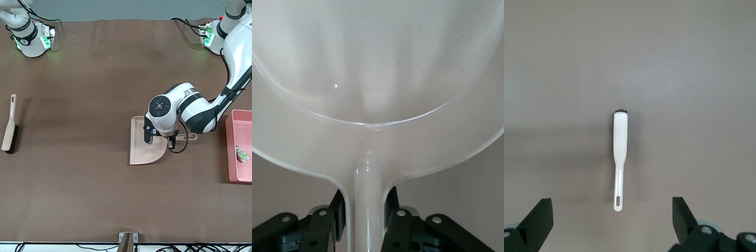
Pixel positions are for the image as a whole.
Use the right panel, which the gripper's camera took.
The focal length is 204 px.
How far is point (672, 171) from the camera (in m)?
0.63
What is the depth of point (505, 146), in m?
0.62
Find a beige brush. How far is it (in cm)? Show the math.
Position in the image: (620, 147)
Opposite edges: (618, 211), (620, 111)
Apparent size = √((620 − 618)² + (211 − 111)²) = 100 px
Actual size ≈ 28.3 cm
Distance = focal length × actual size / apparent size = 204 × 28.3 / 100 = 57.7 cm
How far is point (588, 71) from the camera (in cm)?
59.1
